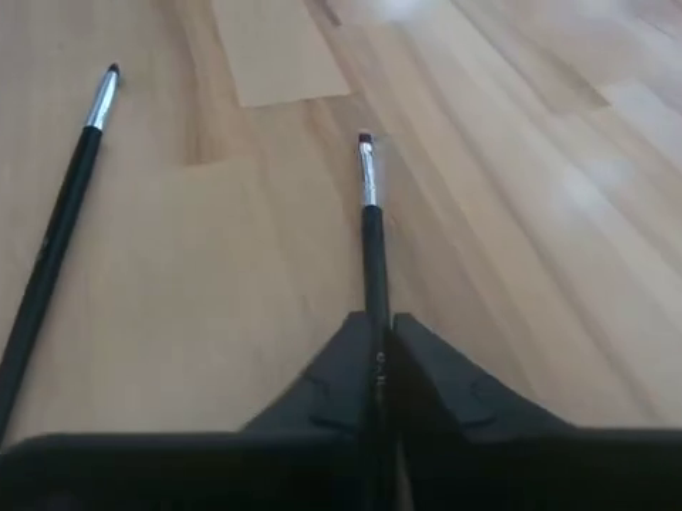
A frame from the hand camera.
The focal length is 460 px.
Straight-line distance, point (39, 300) to point (20, 395) (cm)? Digits only.
1.5
what depth is point (235, 422) at
Measure in cm. Digits only.
7.0
I want to know how far point (255, 405) is from the camera. Measure in cm. Digits only.
7.2
Looking at this photo, what's the depth of point (20, 395) (cm)? Digits only.
7.1
Work out how far point (255, 405) is from point (101, 426). Measure in cm. Digits only.
2.3
does point (101, 426) sit further than 9 centimetres away from the lens
No.
